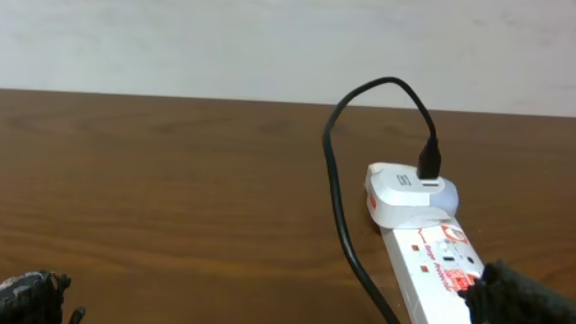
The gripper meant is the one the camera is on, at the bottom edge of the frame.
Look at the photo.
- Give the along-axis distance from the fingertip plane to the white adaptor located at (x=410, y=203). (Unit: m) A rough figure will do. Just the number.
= 0.22
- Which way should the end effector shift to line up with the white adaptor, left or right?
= right
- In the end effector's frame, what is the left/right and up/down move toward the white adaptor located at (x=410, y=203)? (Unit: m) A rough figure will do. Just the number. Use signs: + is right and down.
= (0.12, 0.10)
